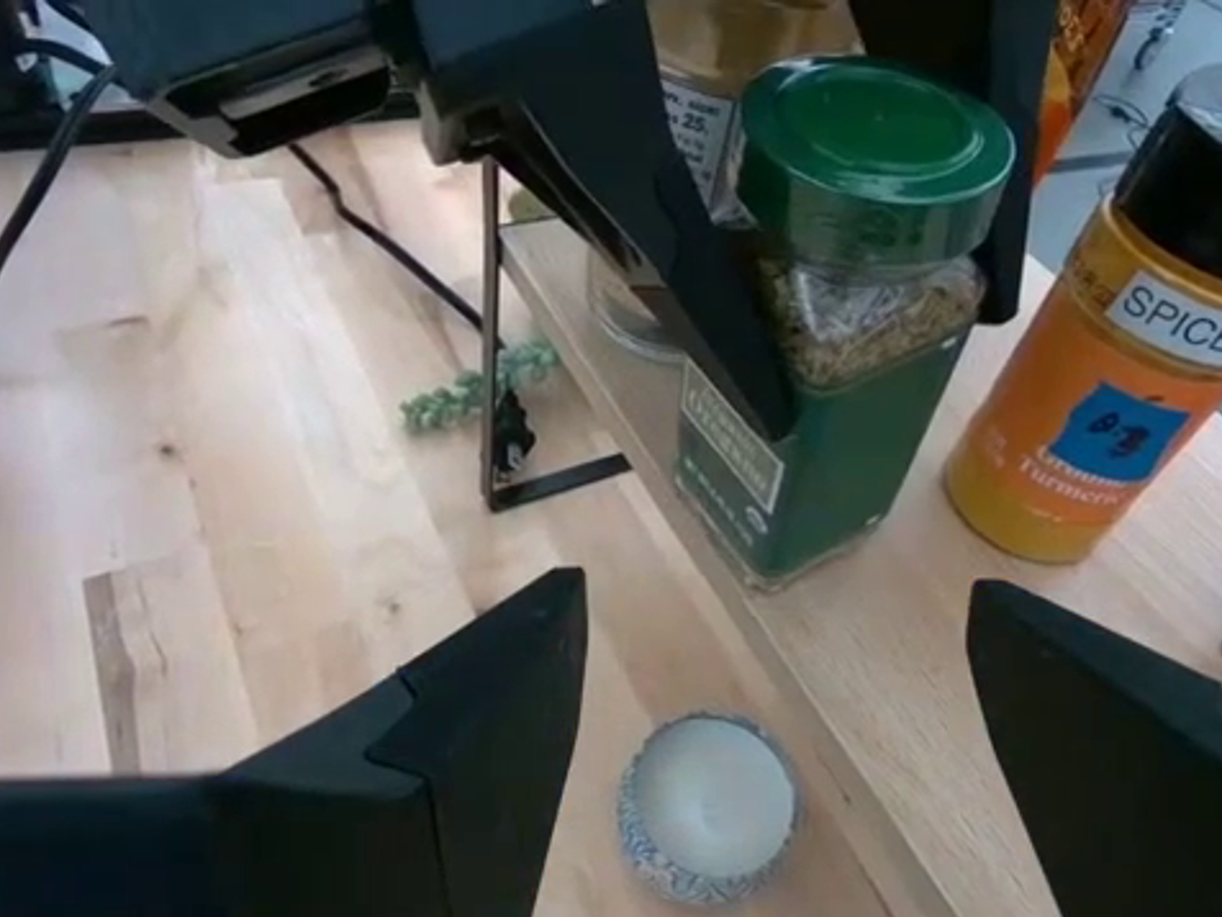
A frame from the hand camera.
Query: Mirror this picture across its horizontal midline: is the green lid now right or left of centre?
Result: right
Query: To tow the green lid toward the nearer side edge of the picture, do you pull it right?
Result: yes
